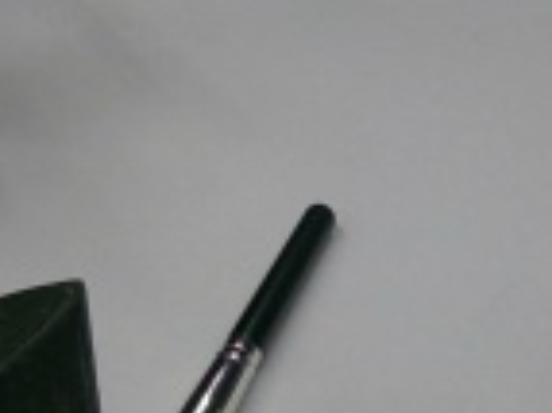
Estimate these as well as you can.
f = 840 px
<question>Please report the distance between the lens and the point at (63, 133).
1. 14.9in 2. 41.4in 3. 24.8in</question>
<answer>1.</answer>
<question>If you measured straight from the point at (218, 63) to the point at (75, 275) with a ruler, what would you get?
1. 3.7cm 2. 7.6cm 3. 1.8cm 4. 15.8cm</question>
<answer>4.</answer>
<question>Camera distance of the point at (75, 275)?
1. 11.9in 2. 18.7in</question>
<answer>1.</answer>
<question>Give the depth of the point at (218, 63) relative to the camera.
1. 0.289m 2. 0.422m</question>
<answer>2.</answer>
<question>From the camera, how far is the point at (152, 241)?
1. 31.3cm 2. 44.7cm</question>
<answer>1.</answer>
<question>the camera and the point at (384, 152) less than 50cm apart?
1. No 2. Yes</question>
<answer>2.</answer>
